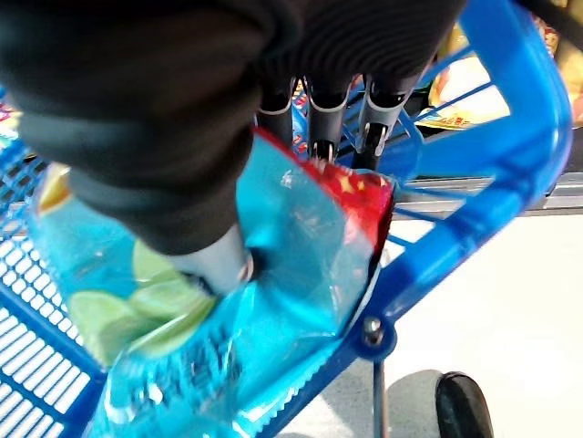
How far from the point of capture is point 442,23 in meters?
0.07

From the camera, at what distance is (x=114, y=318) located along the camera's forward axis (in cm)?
10.6

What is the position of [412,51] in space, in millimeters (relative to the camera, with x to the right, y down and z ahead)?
(36, -48, 76)

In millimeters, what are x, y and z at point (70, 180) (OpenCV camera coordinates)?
(-45, -11, 62)

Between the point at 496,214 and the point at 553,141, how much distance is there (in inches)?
1.95

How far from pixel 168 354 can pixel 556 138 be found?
0.20 meters

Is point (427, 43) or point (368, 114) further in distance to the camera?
point (368, 114)

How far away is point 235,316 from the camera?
0.10 m

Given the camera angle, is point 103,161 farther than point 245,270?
No

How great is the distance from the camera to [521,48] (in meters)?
0.14

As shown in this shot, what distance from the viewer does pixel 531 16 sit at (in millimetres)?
128

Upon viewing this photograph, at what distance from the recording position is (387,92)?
0.12 metres

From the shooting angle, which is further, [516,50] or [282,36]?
[516,50]

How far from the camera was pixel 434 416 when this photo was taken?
1.635 ft

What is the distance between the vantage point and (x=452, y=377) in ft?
1.66

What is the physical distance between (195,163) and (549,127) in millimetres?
178

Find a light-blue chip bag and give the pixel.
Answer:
(274, 273)

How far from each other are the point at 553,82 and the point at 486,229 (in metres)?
0.08
